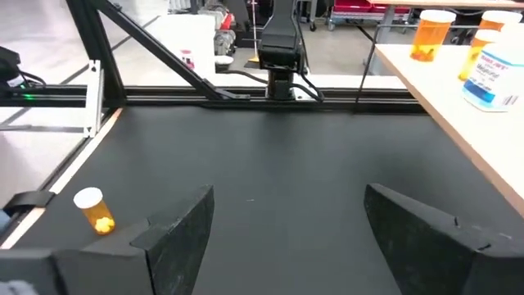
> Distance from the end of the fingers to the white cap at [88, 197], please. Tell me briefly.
29.4 centimetres, roughly.
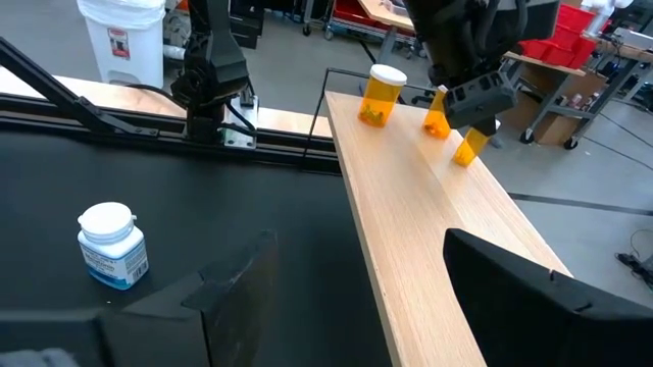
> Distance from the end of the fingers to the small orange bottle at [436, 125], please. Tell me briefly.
36.9 centimetres, roughly.
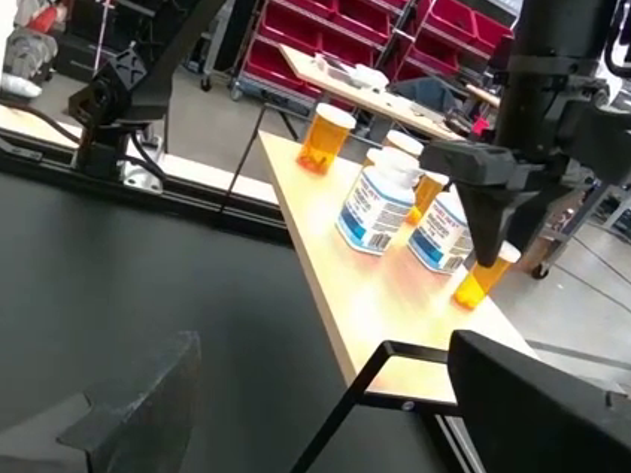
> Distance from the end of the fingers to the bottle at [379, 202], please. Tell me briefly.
30.0 centimetres, roughly.
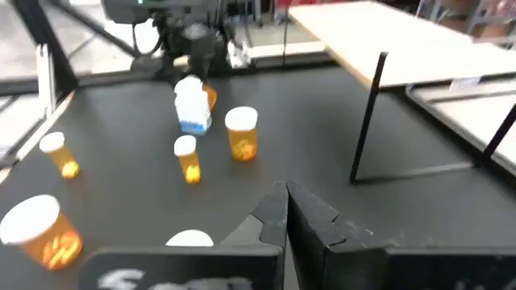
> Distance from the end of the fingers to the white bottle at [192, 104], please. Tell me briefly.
35.3 centimetres, roughly.
